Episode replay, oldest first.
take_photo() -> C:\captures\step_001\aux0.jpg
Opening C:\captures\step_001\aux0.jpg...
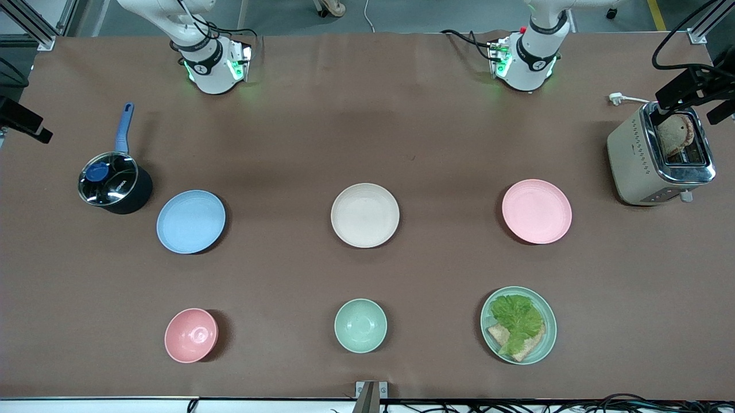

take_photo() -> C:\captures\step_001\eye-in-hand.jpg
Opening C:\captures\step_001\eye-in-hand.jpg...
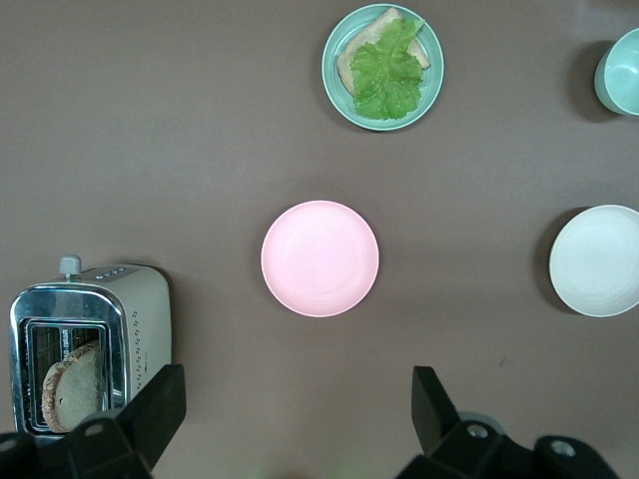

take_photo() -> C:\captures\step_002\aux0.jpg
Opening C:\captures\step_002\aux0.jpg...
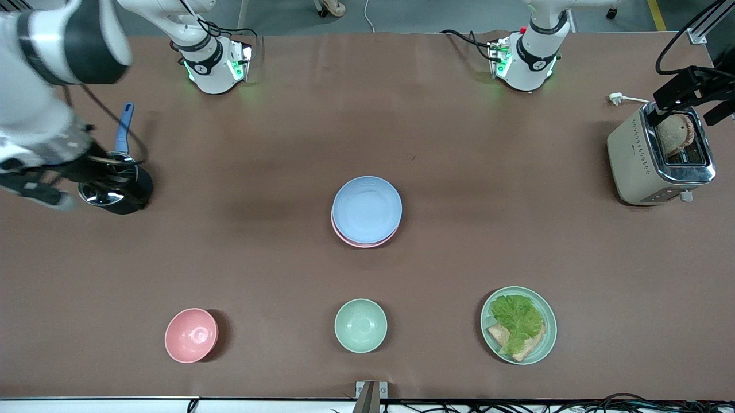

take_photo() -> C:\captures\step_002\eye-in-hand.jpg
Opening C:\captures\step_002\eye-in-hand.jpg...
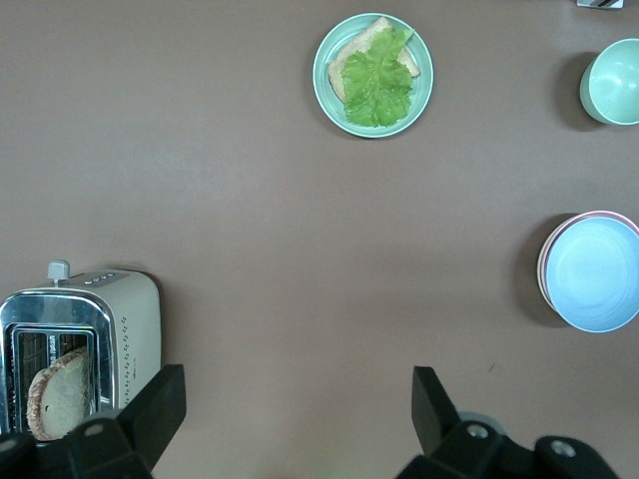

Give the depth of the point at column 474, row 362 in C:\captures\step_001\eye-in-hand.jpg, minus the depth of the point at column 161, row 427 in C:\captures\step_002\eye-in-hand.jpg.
57.8 cm
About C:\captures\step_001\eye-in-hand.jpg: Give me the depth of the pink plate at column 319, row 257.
roughly 67.5 cm
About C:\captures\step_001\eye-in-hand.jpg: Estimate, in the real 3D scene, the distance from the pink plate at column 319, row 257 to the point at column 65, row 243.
roughly 44.1 cm
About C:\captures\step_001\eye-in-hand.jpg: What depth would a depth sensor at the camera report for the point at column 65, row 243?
roughly 66.4 cm
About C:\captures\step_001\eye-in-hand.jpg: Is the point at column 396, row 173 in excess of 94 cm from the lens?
no
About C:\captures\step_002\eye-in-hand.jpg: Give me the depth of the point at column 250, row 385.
roughly 69.6 cm
